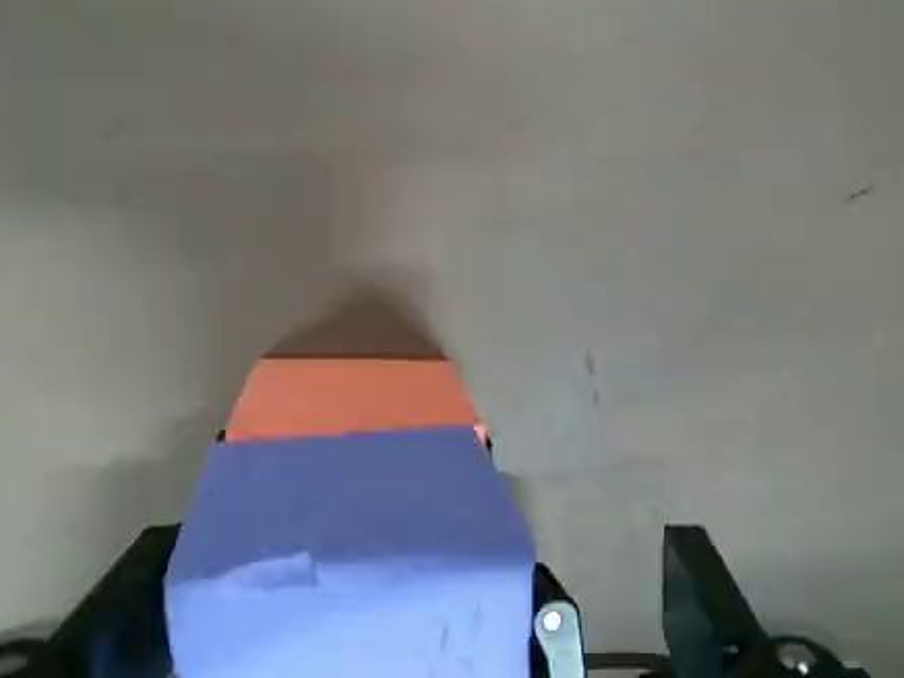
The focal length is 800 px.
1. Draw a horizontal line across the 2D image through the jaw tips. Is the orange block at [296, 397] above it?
Yes.
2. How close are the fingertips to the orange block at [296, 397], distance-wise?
Looks like 58 millimetres.
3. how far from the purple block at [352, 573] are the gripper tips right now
42 millimetres from the fingertips.
